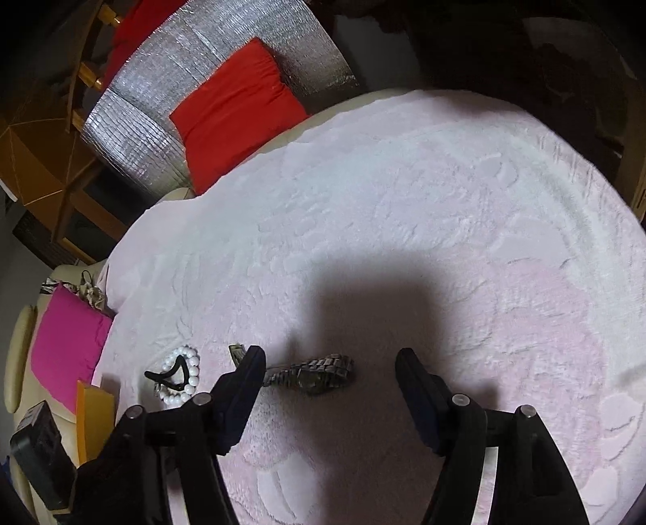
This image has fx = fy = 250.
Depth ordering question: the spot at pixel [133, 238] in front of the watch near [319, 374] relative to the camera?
Nope.
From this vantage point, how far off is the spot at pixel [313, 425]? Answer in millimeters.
127 mm.
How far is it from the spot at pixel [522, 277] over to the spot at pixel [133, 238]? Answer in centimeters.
82.2 cm.
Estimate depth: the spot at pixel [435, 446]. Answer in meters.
0.064 m.
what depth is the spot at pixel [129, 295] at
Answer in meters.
0.520 m.
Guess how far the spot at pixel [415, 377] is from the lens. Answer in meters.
0.088 m.
